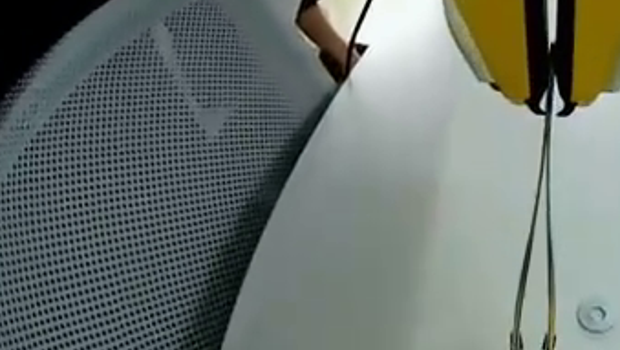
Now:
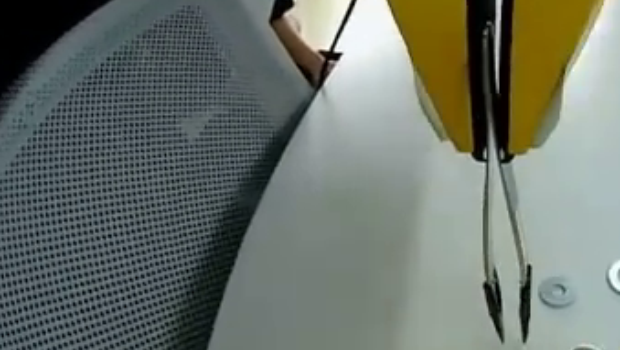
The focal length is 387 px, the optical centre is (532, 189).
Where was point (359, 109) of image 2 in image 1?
[385, 102]
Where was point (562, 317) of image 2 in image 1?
[601, 344]
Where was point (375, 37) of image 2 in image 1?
[400, 30]
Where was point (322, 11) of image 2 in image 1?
[351, 2]
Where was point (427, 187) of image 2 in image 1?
[456, 193]
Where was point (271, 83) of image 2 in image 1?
[293, 76]
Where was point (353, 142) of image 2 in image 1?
[378, 140]
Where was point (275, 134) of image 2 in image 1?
[297, 129]
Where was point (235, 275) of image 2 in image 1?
[248, 284]
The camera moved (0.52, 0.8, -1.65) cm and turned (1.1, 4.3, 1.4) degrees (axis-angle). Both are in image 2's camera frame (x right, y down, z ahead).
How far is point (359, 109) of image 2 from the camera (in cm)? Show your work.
Same point in image 1: (385, 102)
Lens distortion: too large to triangulate
Estimated depth ≈ 25.9 cm
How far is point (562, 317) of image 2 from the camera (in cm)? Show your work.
Same point in image 1: (601, 344)
Lens distortion: too large to triangulate
Estimated depth ≈ 16.1 cm
